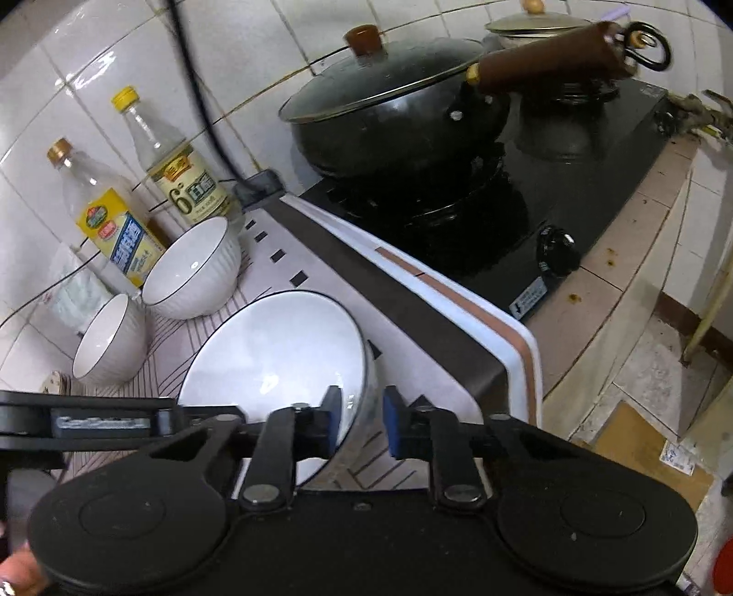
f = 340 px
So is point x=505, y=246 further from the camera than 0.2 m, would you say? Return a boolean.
true
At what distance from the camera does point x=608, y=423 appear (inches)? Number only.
28.7
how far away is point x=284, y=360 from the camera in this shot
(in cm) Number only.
19.5
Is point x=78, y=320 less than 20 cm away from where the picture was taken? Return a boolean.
false
